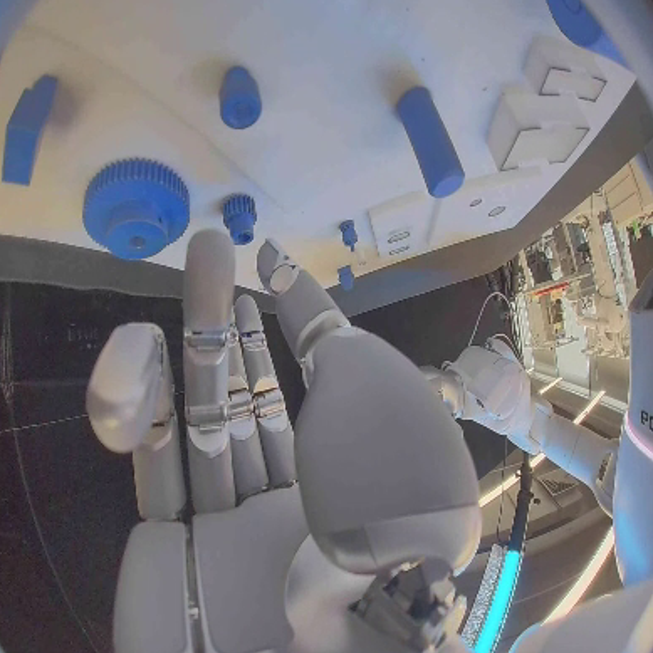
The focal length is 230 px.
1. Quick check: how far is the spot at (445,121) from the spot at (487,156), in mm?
62
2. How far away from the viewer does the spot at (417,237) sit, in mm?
251
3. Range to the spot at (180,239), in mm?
148
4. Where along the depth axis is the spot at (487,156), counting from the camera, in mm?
138
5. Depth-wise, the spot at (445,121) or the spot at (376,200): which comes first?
spot at (445,121)
